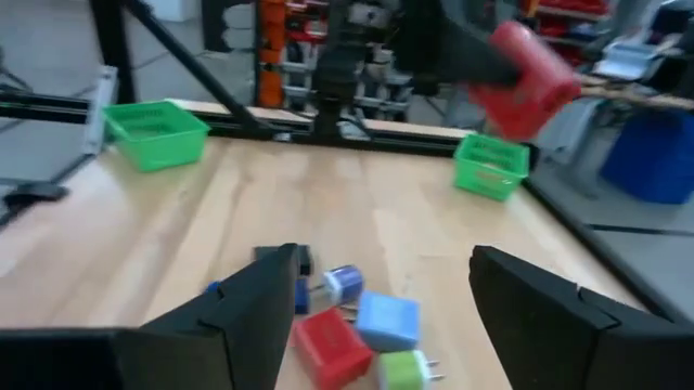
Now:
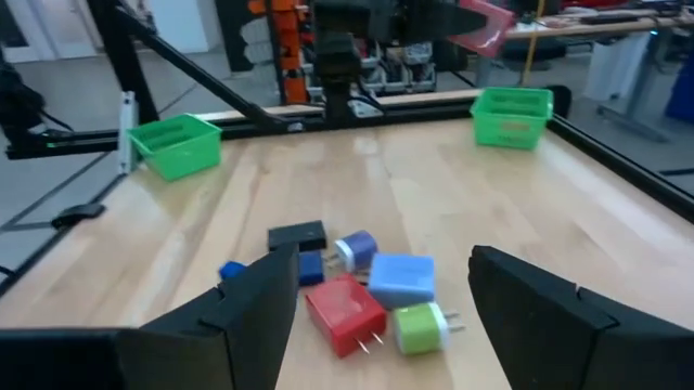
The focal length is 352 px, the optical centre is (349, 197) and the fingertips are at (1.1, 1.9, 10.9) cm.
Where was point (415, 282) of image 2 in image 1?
[400, 327]
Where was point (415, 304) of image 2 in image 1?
[401, 351]
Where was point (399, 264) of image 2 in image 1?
[386, 306]
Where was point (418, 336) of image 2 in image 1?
[402, 384]
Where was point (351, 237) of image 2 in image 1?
[340, 270]
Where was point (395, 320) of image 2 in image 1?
[381, 364]
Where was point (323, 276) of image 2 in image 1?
[308, 308]
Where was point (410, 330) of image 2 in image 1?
[395, 378]
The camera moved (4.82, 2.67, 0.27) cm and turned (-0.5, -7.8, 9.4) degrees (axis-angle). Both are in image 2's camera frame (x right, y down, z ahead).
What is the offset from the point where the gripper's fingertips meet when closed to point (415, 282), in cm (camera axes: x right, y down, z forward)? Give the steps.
Same point in image 1: (400, 327)
Lens distortion: small
With the camera's turn undone = (400, 327) rotated by (0.5, 7.8, -9.4) degrees = (471, 313)
Disparity in x = 471 - 415 = 56 px
Pixels from centre = 471 - 349 = 122 px
Depth = (focal length · move right - pixels from centre · move ahead) / disparity = (352 · 4.82 - 122 · 0.27) / 56 = (1696.64 - 32.94) / 56 = 1663.7 / 56 = 29.7 cm
Right of the camera = (x - centre x) · depth / focal length = (415 - 349) · 29.7 / 352 = 5.6 cm
Down from the camera = (y - centre y) · depth / focal length = (282 - 197) · 29.7 / 352 = 7.2 cm
From the fingertips = (right, down, depth) - fingertips = (5.6, 7.2, 29.7) - (1.1, 1.9, 10.9) = (4.5, 5.3, 18.8) cm
Is that point where the fingertips would close? no
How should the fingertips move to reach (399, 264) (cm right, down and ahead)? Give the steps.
Same point in image 1: (386, 306)
Lens distortion: small
With the camera's turn undone = (386, 306) rotated by (0.5, 7.8, -9.4) degrees = (453, 294)
Disparity in x = 453 - 399 = 54 px
Pixels from centre = 453 - 349 = 104 px
Depth = (focal length · move right - pixels from centre · move ahead) / disparity = (352 · 4.82 - 104 · 0.27) / 54 = (1696.64 - 28.08) / 54 = 1668.56 / 54 = 30.9 cm
Right of the camera = (x - centre x) · depth / focal length = (399 - 349) · 30.9 / 352 = 4.4 cm
Down from the camera = (y - centre y) · depth / focal length = (264 - 197) · 30.9 / 352 = 5.9 cm
From the fingertips = (right, down, depth) - fingertips = (4.4, 5.9, 30.9) - (1.1, 1.9, 10.9) = (3.3, 4.0, 20.0) cm
Is that point where the fingertips would close? no
